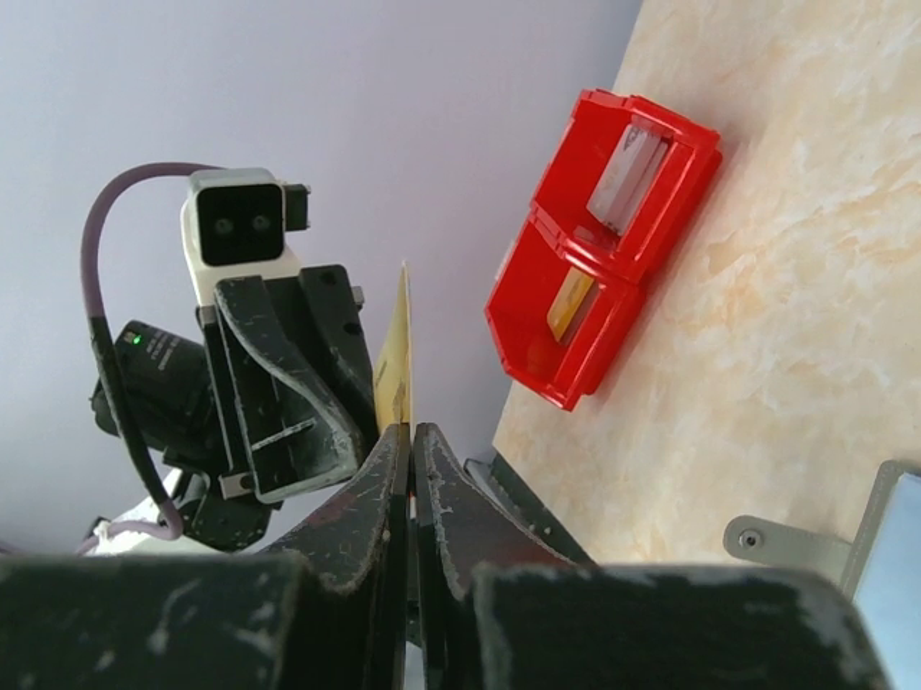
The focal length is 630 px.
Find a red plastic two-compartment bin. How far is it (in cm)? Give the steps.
Position in the image: (564, 240)
Opposite edges: (527, 387), (661, 106)
Size in the image = sqrt((661 - 527)^2 + (387 - 106)^2) = 311 px
Actual size: about 24.4 cm
Distance = focal length * actual size / size in the image = 630 * 24.4 / 311 = 49.4 cm
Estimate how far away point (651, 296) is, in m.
0.50
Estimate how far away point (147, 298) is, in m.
0.74
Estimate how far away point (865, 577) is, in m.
0.25
